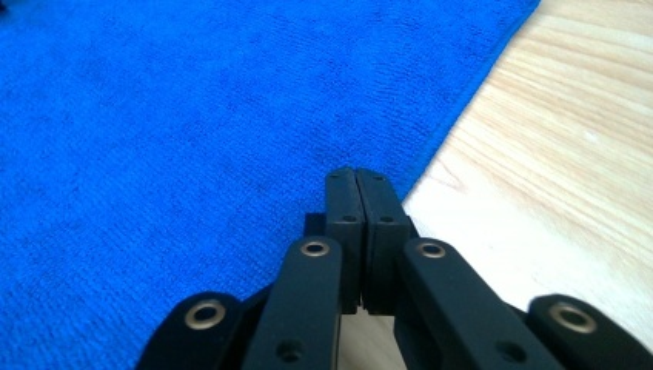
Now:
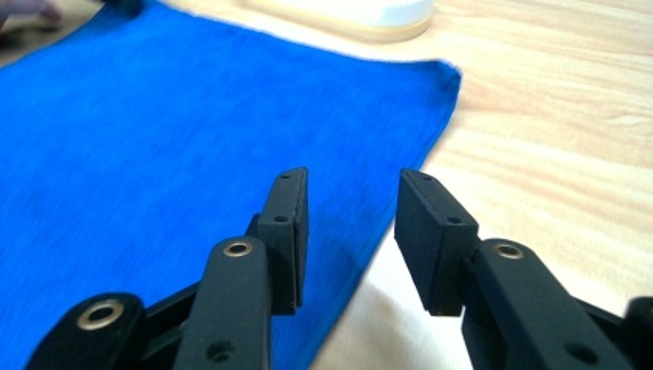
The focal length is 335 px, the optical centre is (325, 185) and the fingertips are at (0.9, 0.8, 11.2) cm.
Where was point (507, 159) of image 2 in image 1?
[603, 49]
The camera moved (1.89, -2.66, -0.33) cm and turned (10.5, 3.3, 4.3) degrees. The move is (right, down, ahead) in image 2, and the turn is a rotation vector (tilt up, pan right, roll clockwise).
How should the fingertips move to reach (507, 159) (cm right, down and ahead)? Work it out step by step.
Same point in image 1: (603, 49)
Lens distortion: small
Corrected for the turn = (603, 49) rotated by (-10.5, -3.3, -4.3) degrees = (550, 103)
Disparity in y = 103 - 159 = -56 px
Pixels from centre = 103 - 185 = -82 px
Depth = (focal length · move down - pixels from centre · move ahead) / disparity = (335 · (-2.66) - (-82) · (-0.33)) / (-56) = (-891.1 - 27.06) / (-56) = -918.16 / (-56) = 16.4 cm
Right of the camera = (x - centre x) · depth / focal length = (507 - 325) · 16.4 / 335 = 8.9 cm
Down from the camera = (y - centre y) · depth / focal length = (159 - 185) · 16.4 / 335 = -1.3 cm
Offset = (right, down, depth) - fingertips = (8.9, -1.3, 16.4) - (0.9, 0.8, 11.2) = (8.0, -2.1, 5.2) cm
Between the fingers? no
